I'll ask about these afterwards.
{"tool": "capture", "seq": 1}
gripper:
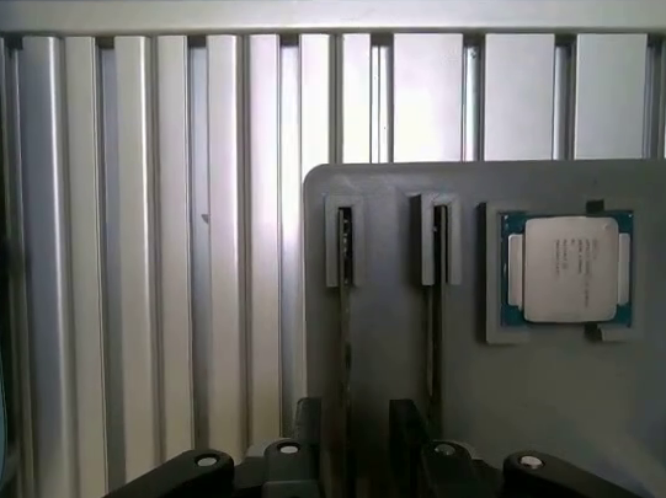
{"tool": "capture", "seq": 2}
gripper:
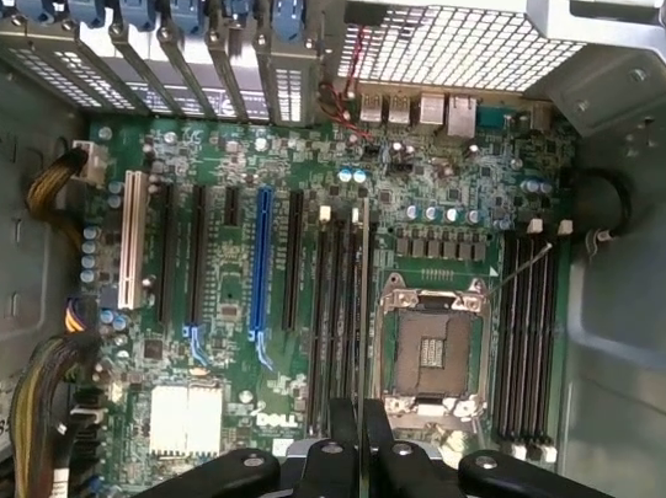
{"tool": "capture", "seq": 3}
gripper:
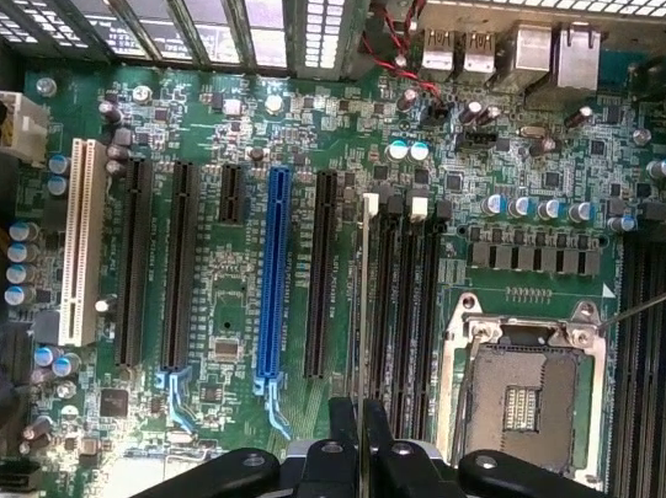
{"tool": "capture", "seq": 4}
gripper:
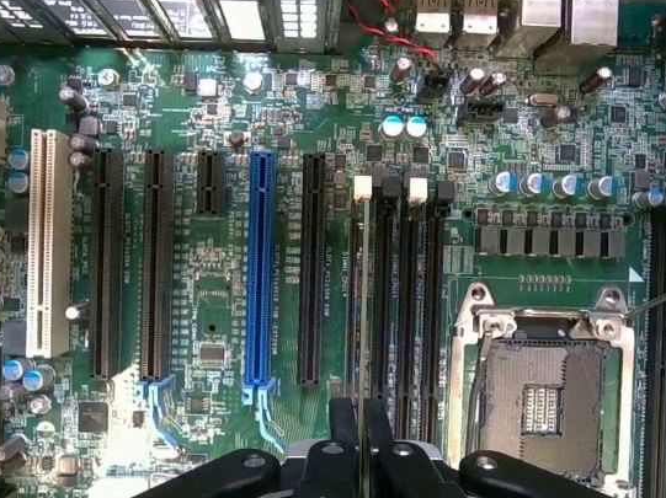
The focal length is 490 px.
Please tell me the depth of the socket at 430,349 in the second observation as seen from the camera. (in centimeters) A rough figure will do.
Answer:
32
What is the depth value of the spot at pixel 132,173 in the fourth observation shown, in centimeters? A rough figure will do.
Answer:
19
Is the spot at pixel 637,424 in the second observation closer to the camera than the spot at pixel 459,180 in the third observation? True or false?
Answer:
False.
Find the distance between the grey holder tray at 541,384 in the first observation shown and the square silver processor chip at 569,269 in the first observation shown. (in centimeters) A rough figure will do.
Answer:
5
